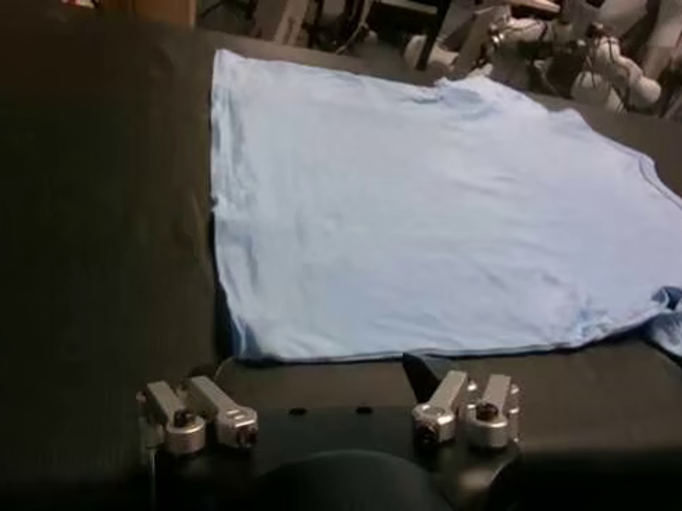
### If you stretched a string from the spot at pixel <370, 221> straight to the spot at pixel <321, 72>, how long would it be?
The distance from the spot at pixel <370, 221> to the spot at pixel <321, 72> is 30.4 centimeters.

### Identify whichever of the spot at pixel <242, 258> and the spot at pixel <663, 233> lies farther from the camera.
In terms of distance to the camera, between the spot at pixel <242, 258> and the spot at pixel <663, 233> the larger belongs to the spot at pixel <663, 233>.

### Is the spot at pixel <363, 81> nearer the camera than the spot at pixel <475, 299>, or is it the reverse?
In the depth comparison of the spot at pixel <363, 81> and the spot at pixel <475, 299>, the closer one is the spot at pixel <475, 299>.

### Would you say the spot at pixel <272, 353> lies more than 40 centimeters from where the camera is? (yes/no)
No

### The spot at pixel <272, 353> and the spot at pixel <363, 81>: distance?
The vector from the spot at pixel <272, 353> to the spot at pixel <363, 81> has a length of 46.2 centimeters.

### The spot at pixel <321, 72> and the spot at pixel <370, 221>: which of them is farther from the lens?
In terms of distance to the camera, between the spot at pixel <321, 72> and the spot at pixel <370, 221> the larger belongs to the spot at pixel <321, 72>.

